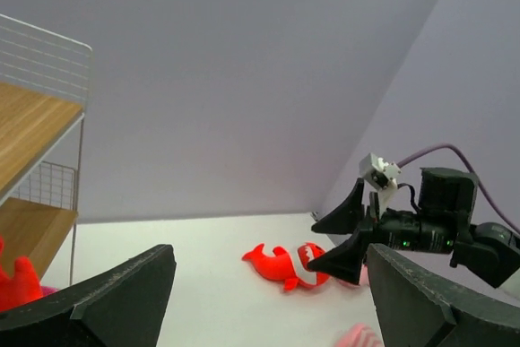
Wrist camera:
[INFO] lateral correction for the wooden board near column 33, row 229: left
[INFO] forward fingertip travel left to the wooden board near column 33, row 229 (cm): 17.8
